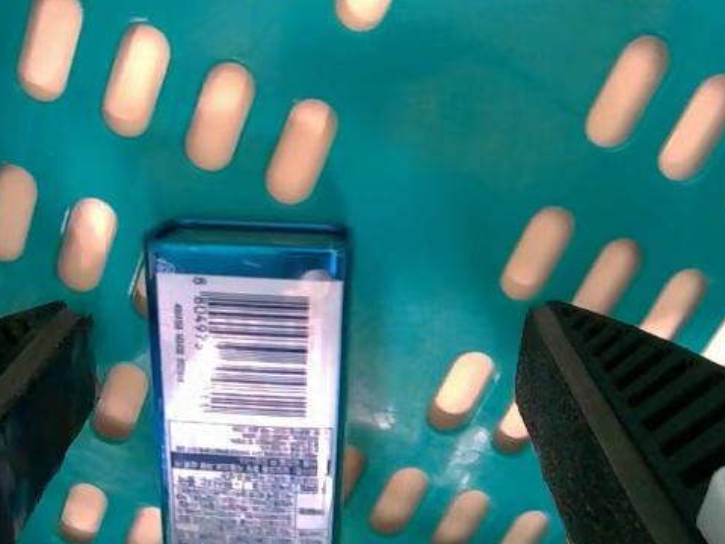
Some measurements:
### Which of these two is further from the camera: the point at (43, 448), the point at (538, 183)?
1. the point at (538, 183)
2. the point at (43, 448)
1

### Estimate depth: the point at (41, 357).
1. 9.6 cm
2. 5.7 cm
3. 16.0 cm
1

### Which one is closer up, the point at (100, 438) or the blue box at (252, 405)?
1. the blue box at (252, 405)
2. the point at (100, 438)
1

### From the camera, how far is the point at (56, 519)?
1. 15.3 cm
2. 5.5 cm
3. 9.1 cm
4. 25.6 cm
1

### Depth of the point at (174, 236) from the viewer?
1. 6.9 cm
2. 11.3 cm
2

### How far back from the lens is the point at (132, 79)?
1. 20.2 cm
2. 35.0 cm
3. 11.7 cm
3

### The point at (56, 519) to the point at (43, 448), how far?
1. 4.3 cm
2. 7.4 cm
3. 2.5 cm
2

